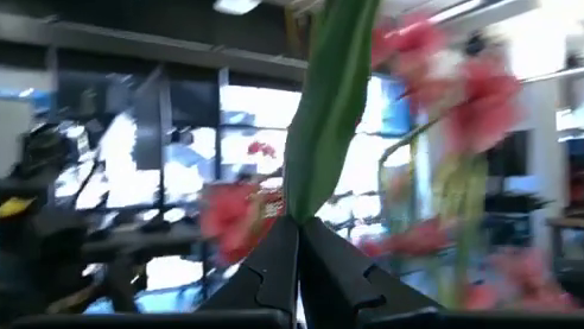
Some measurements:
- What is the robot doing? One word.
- Grasping
- For this photo, is the surface at x=56, y=86 or the green stem seen at x=335, y=94 closer to the camera?
- The green stem seen at x=335, y=94
- What's the camera's distance to the surface at x=102, y=233?
- About 1.05 metres
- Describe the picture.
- A dark gripper holds a long green leaf in front of blurry pinkish-red flowers, with a bright, cluttered room and large windows behind.
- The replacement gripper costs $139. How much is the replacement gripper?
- The replacement gripper costs $139.
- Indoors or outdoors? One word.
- Indoors
